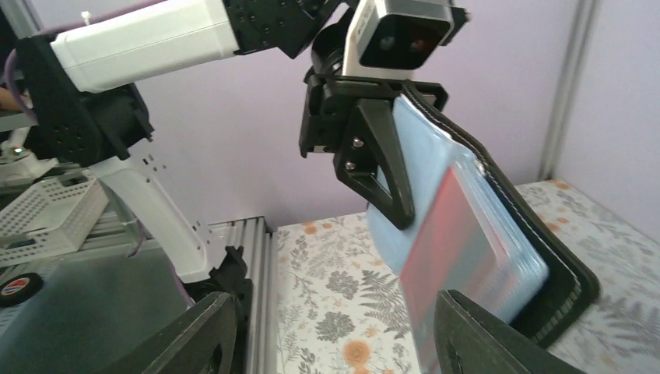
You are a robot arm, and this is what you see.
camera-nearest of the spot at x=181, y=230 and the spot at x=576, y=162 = The spot at x=181, y=230.
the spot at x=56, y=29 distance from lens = 313mm.
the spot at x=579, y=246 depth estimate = 626mm.
